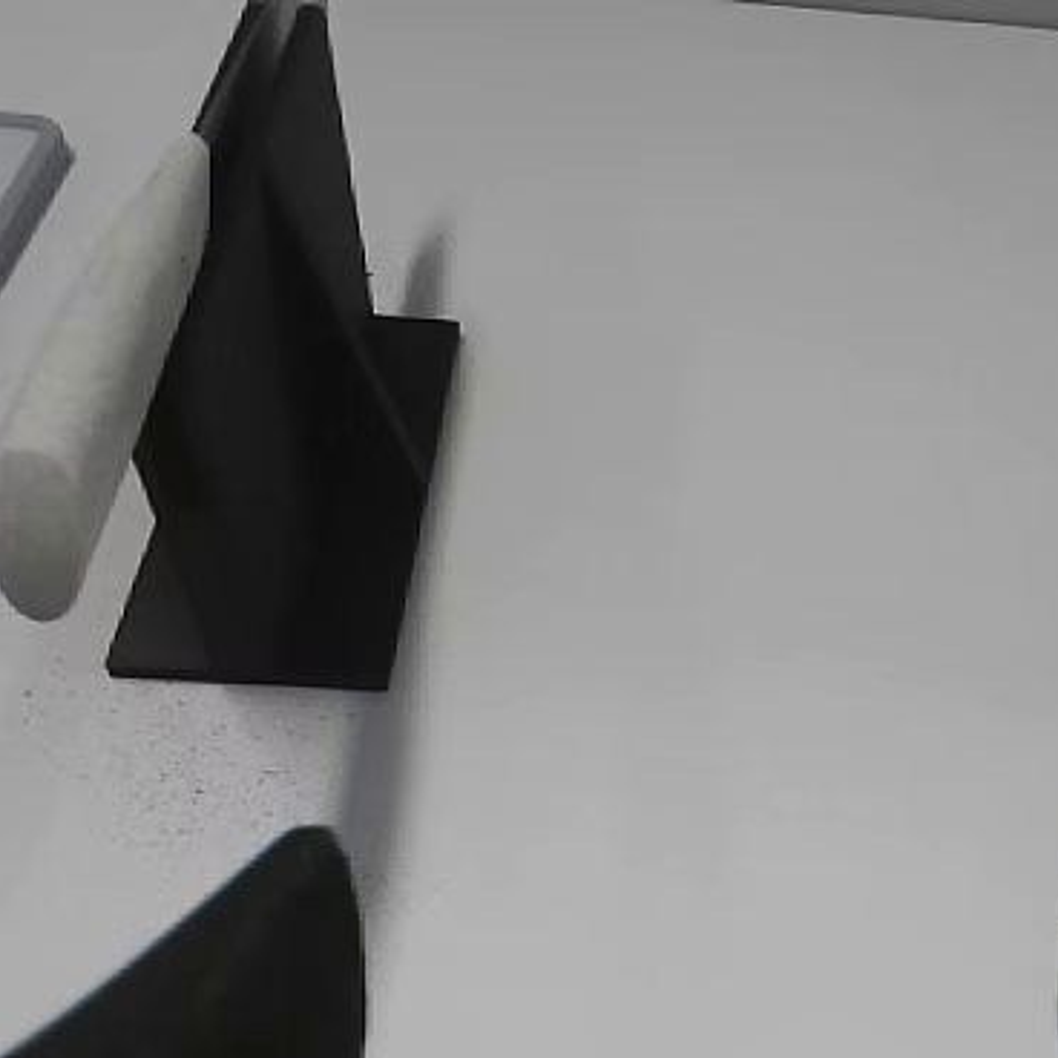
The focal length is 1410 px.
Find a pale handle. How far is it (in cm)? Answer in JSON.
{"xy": [79, 415], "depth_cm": 25.8}
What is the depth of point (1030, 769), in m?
0.408
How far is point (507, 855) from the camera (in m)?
0.378
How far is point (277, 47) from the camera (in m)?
0.375
